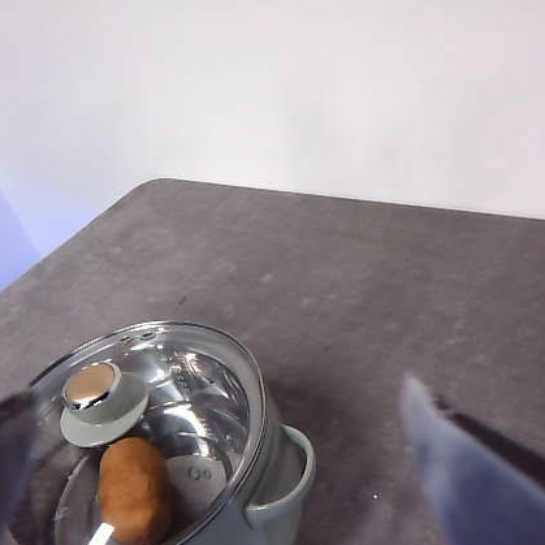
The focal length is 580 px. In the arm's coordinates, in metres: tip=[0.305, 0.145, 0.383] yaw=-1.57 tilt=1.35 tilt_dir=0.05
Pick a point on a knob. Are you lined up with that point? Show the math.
Knob: pixel (96, 394)
Where the gripper would land, going straight down: below the picture
Gap right in the picture ≈ -0.142 m
Gap up in the picture ≈ 0.230 m
Picture right, in the arm's axes = (cos(yaw), sin(yaw)) = (cos(-1.57), sin(-1.57)) = (0.001, -1.000)
Picture up, in the arm's axes = (-sin(yaw), cos(yaw)) = (1.000, 0.001)
Move = gap right * picture right + gap up * picture up = -0.142 * (0.001, -1.000) + 0.230 * (1.000, 0.001) = (0.230, 0.142) m
New position = tip + move = (0.305, 0.145) + (0.230, 0.142) = (0.535, 0.287) m
Length of the move = sqrt(0.230^2 + 0.142^2) = 0.270 m
Lined up (within 0.02 m)? 0.270 >= 0.02, so no
